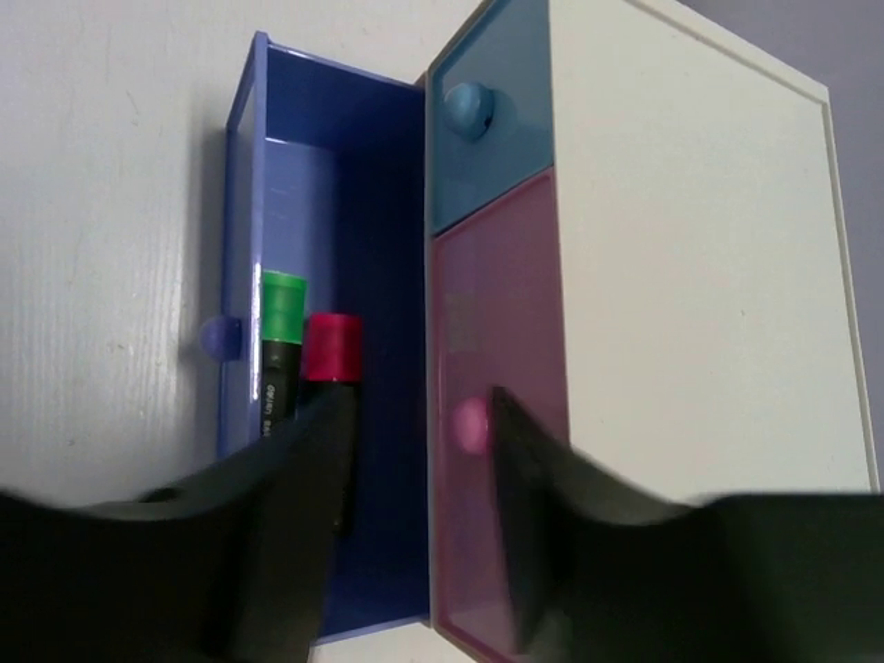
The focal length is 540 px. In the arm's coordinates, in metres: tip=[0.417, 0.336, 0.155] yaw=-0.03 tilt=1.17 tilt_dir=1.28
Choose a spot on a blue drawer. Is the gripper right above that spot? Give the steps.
Blue drawer: pixel (373, 206)
Where the gripper would land: (285, 421)
Error right in the picture ≈ 0.038 m
Error up in the picture ≈ 0.119 m
Picture right, in the arm's axes = (cos(yaw), sin(yaw)) = (cos(-0.03), sin(-0.03)) = (1.000, -0.030)
Picture up, in the arm's axes = (-sin(yaw), cos(yaw)) = (0.030, 1.000)
Move = error right · picture right + error up · picture up = 0.038 · (1.000, -0.030) + 0.119 · (0.030, 1.000) = (0.042, 0.118) m
Target = tip + move = (0.417, 0.336) + (0.042, 0.118) = (0.459, 0.454) m
Distance to move = √(0.042² + 0.118²) = 0.125 m
Lined up (within 0.02 m)? 0.125 ≥ 0.02, so no
